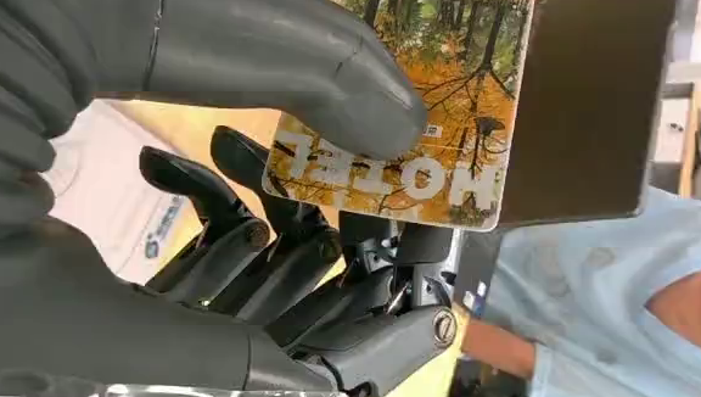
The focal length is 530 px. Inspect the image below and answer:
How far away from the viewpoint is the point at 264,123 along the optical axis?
1.297 feet

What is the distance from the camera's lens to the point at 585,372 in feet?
2.654

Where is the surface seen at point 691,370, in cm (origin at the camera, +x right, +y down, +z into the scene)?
(51.0, 25.8, 72.5)

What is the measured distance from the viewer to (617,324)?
784 mm

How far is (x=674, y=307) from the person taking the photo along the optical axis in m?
0.741

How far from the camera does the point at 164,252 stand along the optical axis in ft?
1.031

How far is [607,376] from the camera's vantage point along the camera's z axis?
0.791m

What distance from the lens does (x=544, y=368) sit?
2.742 ft

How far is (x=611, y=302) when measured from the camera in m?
0.792

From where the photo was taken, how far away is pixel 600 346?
0.801 meters
